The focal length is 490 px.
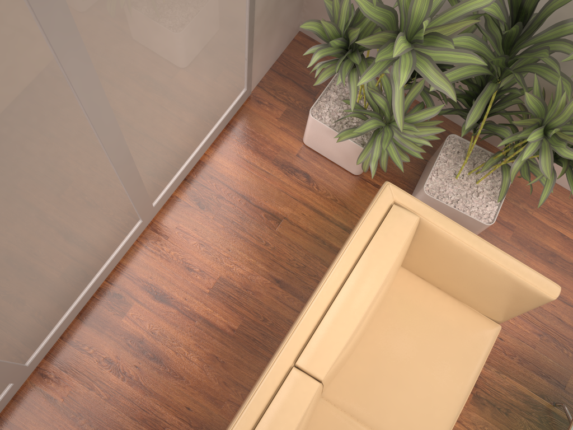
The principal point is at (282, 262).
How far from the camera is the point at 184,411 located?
255 centimetres

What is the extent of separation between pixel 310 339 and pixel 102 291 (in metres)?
1.35

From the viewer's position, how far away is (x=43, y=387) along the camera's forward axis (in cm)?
252

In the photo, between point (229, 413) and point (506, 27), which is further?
point (229, 413)

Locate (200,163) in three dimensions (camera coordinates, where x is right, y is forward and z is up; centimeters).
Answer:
(-49, 294, 59)

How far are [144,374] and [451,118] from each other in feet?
7.95

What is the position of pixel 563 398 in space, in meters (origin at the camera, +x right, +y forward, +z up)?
(1.56, 2.74, -0.75)

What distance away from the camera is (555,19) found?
227 cm

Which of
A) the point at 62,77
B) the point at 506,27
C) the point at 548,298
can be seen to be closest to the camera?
the point at 62,77

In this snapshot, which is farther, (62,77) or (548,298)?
(548,298)

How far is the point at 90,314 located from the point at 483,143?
2.58 metres

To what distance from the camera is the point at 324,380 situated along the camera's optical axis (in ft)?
6.07

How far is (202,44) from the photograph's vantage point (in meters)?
2.17

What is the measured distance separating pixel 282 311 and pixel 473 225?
1.16m

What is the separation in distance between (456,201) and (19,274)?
2.16 metres

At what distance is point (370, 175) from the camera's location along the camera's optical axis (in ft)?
9.90

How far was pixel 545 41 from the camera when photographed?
1847 mm

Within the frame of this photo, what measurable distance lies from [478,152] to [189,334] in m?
1.90

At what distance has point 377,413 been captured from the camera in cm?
223

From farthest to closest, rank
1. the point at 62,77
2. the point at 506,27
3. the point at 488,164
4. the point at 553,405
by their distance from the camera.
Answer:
the point at 553,405 → the point at 488,164 → the point at 506,27 → the point at 62,77

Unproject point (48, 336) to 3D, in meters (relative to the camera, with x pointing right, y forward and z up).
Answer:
(-1.17, 2.46, -0.37)

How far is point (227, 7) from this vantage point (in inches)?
85.6

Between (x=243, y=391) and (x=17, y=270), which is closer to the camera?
(x=17, y=270)
